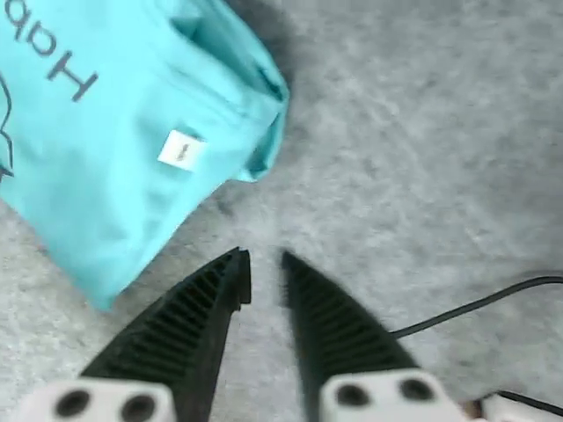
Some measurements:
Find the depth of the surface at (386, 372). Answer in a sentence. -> The camera is 81mm from the surface at (386, 372).
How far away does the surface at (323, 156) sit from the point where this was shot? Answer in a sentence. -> That's 205mm.
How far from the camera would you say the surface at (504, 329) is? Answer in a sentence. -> The surface at (504, 329) sits about 223mm away.
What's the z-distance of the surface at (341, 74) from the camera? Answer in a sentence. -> The camera is 189mm from the surface at (341, 74).
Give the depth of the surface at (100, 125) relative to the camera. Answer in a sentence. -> That's 197mm.
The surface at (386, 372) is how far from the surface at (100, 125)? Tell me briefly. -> Approximately 175mm.
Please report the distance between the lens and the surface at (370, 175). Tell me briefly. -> Somewhere near 204mm.
